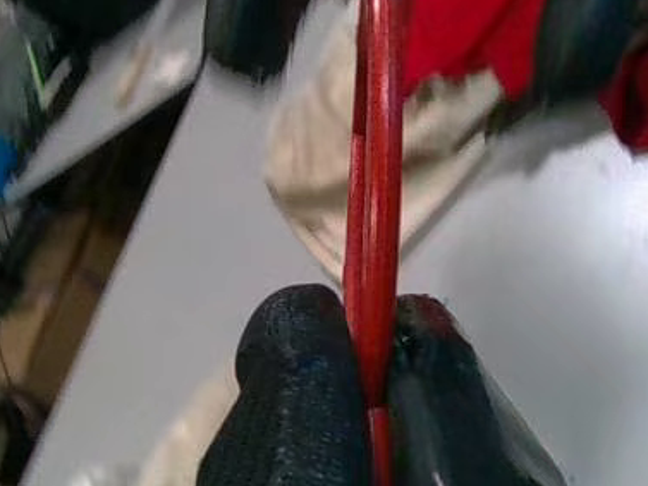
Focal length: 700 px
**Question:** What is the distance between the camera and the surface at column 337, row 464?
a. 444 millimeters
b. 60 millimeters
c. 117 millimeters
d. 227 millimeters
**Answer:** b.

**Question:** Which one is closer to the lens, the surface at column 471, row 19 or the surface at column 643, row 346, in this image?
a. the surface at column 643, row 346
b. the surface at column 471, row 19
**Answer:** a.

**Question:** What's the camera depth reading for the surface at column 580, row 330?
a. 315 millimeters
b. 1281 millimeters
c. 635 millimeters
**Answer:** a.

**Question:** From this vantage point, how far off is the surface at column 547, row 370?
a. 184 millimeters
b. 543 millimeters
c. 316 millimeters
d. 932 millimeters
**Answer:** c.

**Question:** How far is the surface at column 547, row 370 to the surface at column 337, row 464?
a. 278 millimeters
b. 1248 millimeters
c. 589 millimeters
**Answer:** a.

**Question:** Which of the surface at column 614, row 346 and the surface at column 497, row 60 is at the greater distance from the camera?
a. the surface at column 497, row 60
b. the surface at column 614, row 346
**Answer:** a.

